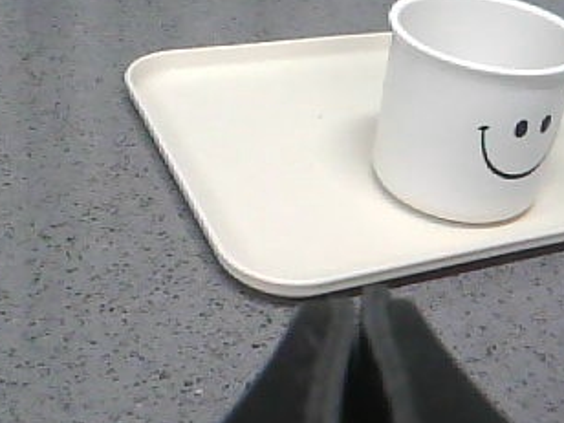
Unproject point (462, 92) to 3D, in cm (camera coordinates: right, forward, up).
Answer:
(7.8, 38.1, 5.1)

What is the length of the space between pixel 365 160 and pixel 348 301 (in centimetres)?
35.2

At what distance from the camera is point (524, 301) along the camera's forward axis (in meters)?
0.390

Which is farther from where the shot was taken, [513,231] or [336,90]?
[336,90]

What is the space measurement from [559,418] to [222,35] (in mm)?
345

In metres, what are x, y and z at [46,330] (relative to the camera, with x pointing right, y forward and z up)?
(-0.088, 0.352, -0.044)

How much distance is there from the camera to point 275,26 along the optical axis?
607 mm

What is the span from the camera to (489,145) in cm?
39.5

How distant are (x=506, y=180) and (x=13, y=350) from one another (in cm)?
22.1

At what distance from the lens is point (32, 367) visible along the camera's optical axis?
0.336 meters

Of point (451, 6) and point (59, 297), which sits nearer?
point (59, 297)

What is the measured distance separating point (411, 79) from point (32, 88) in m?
0.223

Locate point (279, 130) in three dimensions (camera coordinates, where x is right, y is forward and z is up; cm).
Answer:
(-0.2, 48.8, 4.4)

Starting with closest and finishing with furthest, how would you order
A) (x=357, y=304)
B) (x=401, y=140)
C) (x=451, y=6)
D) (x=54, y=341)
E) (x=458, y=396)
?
(x=458, y=396), (x=54, y=341), (x=357, y=304), (x=401, y=140), (x=451, y=6)

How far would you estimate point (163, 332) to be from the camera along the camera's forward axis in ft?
1.169

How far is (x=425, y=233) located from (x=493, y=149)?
0.053 metres

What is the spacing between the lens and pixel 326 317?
115 millimetres

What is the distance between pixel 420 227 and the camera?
42.4 centimetres

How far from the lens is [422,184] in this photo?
0.417m

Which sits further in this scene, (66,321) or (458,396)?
(66,321)

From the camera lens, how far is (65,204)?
418 millimetres

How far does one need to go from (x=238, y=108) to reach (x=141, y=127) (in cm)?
5.6

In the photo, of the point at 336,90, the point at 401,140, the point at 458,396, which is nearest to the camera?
the point at 458,396
